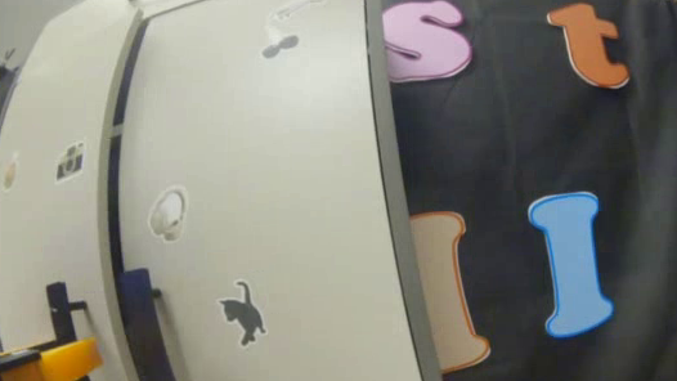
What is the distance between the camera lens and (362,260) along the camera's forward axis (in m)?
0.304

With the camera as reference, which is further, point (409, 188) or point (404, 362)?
point (409, 188)

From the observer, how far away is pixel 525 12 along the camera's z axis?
70.8 cm

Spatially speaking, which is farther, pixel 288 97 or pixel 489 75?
pixel 489 75

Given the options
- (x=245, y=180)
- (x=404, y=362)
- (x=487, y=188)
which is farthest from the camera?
(x=487, y=188)

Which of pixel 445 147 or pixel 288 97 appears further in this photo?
pixel 445 147

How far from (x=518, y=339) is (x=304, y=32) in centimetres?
58.9

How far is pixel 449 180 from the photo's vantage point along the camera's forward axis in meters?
0.645

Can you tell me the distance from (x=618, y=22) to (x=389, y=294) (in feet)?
2.808

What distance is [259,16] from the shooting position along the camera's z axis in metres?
0.385

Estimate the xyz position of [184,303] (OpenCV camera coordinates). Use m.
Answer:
(-0.131, 0.092, 0.310)

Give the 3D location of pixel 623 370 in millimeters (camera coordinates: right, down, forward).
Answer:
(490, 357, 526)

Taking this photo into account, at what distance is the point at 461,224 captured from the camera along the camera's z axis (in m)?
0.629

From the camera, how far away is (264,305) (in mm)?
303

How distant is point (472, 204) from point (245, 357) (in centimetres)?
46.5

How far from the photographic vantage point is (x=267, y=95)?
0.352 m

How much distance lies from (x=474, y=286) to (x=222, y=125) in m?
0.472

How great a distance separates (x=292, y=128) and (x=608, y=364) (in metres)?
0.669

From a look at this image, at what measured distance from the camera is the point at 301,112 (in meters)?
0.343

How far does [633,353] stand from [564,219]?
0.317 m

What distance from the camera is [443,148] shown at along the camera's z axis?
65.7 cm

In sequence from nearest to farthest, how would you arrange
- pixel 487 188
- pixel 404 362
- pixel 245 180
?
pixel 404 362, pixel 245 180, pixel 487 188

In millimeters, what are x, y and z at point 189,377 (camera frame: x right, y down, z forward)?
(-136, 157, 295)
